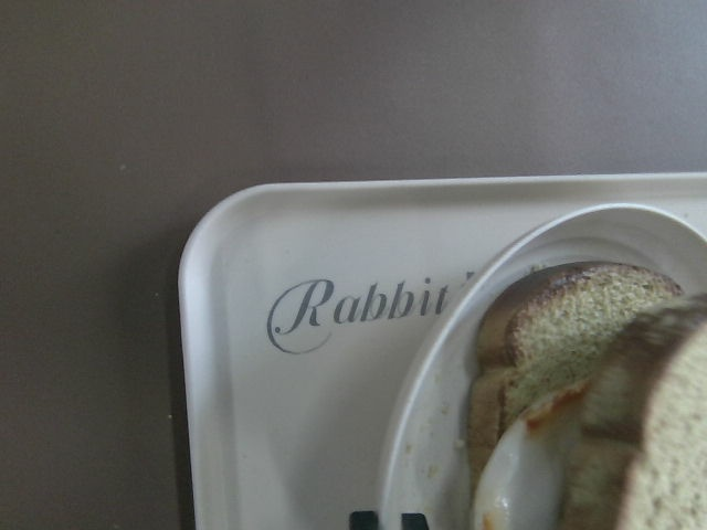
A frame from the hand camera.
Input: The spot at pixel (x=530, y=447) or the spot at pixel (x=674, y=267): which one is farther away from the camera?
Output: spot at pixel (x=674, y=267)
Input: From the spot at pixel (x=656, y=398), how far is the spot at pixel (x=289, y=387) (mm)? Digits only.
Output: 121
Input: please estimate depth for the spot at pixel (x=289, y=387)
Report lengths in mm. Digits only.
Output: 195
